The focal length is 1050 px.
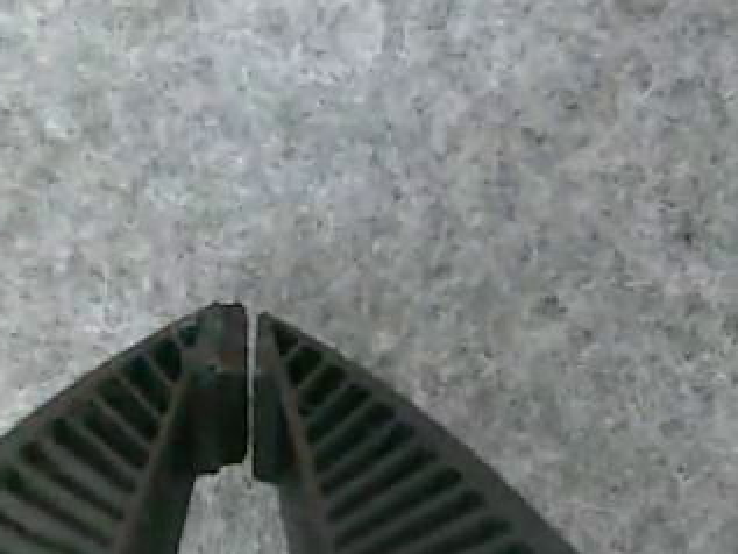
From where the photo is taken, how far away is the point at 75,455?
0.103 metres

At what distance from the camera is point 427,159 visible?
14.1cm

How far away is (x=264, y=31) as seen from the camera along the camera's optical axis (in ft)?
0.462

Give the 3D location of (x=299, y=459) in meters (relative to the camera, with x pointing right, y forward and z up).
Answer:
(-0.007, 0.104, -0.018)

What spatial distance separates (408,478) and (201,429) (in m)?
0.025

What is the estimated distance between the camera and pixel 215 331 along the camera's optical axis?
0.401ft

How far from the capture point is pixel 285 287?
0.461 feet

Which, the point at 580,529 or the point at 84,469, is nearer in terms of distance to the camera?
the point at 84,469

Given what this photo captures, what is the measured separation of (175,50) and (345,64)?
0.077 feet

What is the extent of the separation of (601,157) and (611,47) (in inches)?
0.59

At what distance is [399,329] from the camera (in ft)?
0.463

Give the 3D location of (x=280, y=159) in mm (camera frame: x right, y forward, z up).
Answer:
(-12, 141, 16)

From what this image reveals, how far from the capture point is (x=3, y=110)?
13.9 cm

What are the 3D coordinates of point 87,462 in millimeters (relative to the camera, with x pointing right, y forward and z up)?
(-27, 102, -18)

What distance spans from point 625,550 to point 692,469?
0.014m

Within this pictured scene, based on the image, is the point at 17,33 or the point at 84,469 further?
the point at 17,33

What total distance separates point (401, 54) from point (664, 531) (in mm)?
71

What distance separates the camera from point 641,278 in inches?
5.60

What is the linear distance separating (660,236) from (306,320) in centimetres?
4.9

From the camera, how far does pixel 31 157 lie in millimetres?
139
